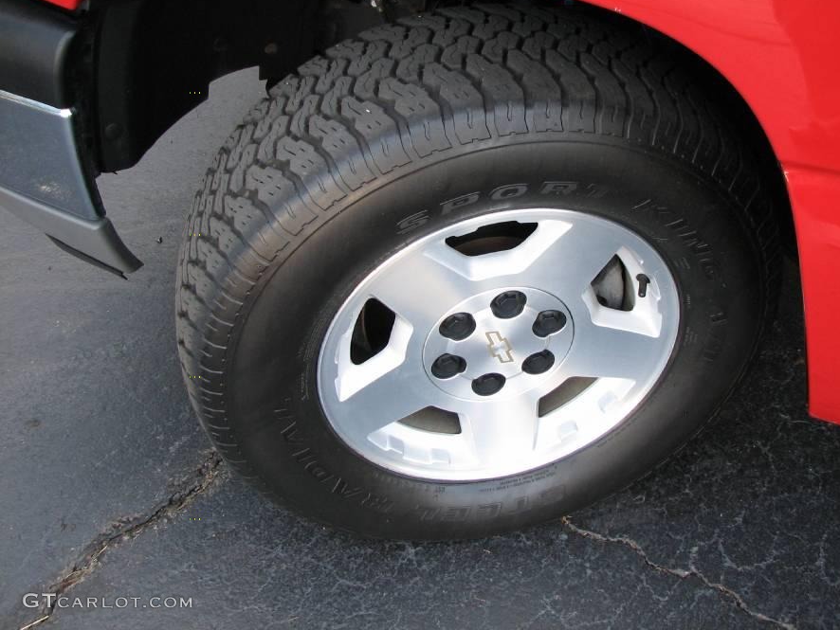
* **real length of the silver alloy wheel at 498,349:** 1.6 ft
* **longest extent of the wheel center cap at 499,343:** 0.7 ft
